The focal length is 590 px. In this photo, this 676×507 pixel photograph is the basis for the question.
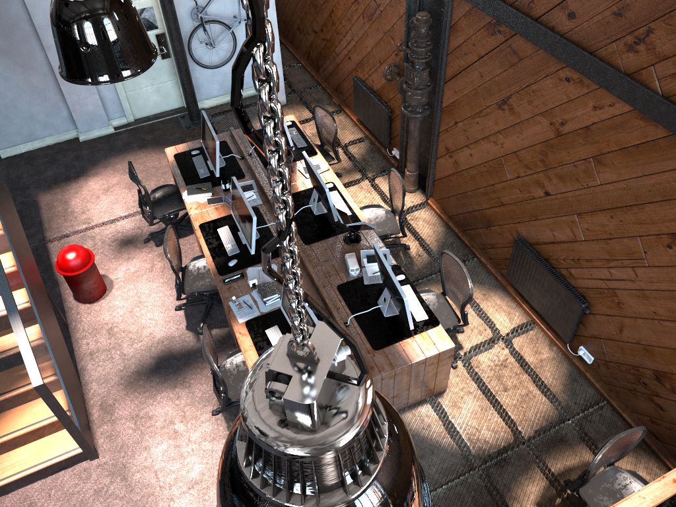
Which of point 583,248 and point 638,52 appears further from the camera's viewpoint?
point 583,248

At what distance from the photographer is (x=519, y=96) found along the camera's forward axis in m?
5.31

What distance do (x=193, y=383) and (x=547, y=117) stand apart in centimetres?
417

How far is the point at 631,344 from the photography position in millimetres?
5074

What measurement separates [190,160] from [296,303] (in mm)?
6815

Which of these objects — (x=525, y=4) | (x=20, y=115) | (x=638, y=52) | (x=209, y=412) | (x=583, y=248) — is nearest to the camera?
(x=638, y=52)

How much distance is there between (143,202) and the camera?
6.84 meters

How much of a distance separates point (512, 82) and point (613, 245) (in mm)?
1712

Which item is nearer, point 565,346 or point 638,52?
point 638,52

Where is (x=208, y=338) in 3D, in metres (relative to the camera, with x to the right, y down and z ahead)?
(-1.13, 0.74, 5.10)

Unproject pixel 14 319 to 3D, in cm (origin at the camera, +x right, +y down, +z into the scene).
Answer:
(-246, 50, 445)

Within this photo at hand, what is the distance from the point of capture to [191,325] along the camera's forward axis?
6.36 m

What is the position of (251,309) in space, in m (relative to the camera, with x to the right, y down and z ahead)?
(-0.82, 0.53, 5.55)

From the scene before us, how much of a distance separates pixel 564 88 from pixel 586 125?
1.18ft

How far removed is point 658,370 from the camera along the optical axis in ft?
16.0

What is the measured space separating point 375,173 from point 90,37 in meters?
5.85

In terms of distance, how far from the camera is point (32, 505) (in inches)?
200

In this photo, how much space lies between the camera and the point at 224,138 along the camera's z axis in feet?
24.6

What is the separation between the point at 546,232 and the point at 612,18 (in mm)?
2091

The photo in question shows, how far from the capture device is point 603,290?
5.16 m

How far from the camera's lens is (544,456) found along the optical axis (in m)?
5.22

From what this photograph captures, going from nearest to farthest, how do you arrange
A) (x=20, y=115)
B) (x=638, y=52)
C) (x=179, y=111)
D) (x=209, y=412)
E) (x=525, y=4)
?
(x=638, y=52)
(x=525, y=4)
(x=209, y=412)
(x=20, y=115)
(x=179, y=111)

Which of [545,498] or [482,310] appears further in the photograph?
[482,310]
